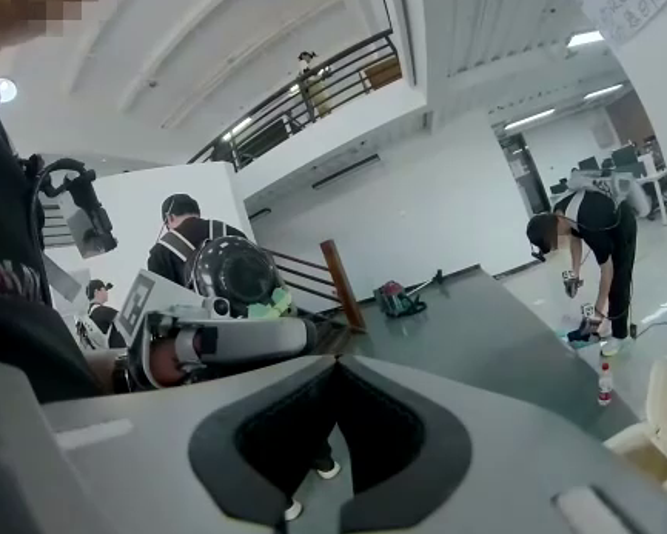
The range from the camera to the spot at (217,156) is 366cm.
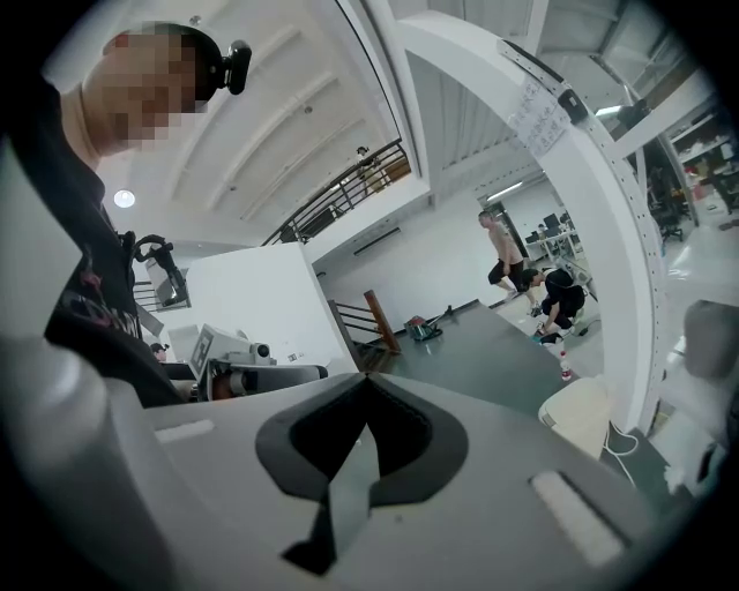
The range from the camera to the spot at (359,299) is 449cm.
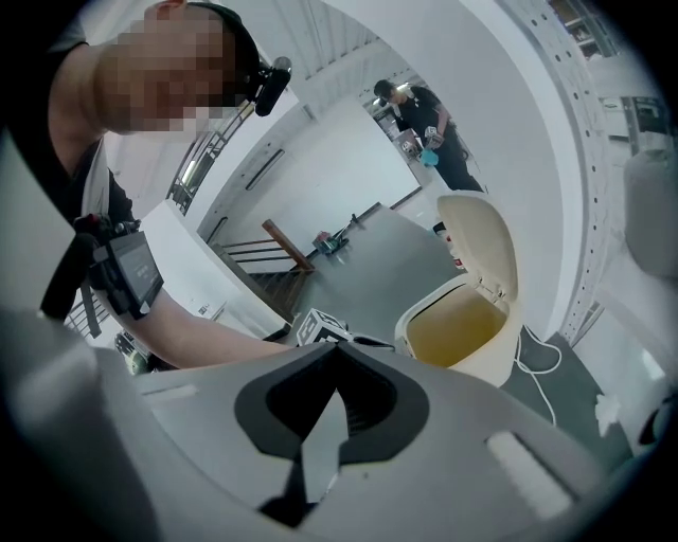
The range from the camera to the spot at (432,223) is 198cm.
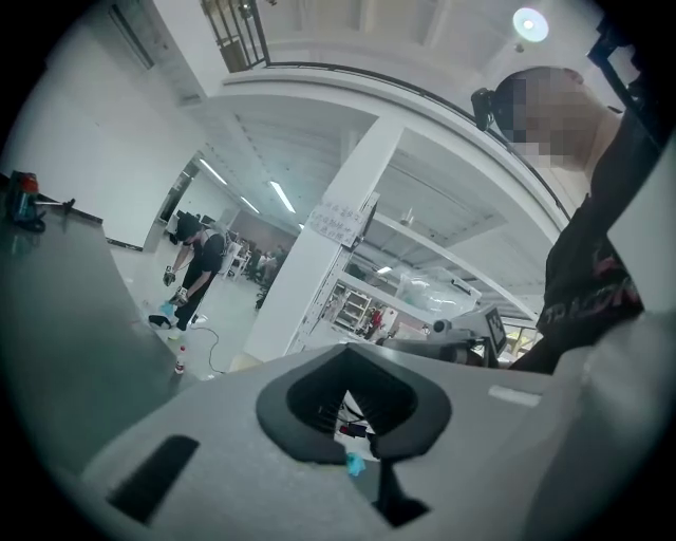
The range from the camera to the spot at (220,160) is 335cm.
